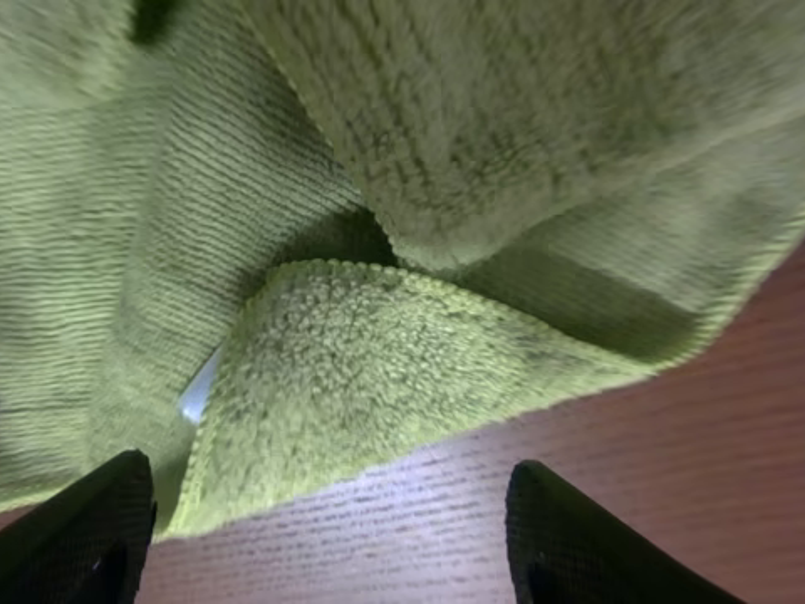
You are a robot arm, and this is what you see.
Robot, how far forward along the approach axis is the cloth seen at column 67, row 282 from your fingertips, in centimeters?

5.1 cm.

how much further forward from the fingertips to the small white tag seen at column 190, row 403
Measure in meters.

0.030 m.

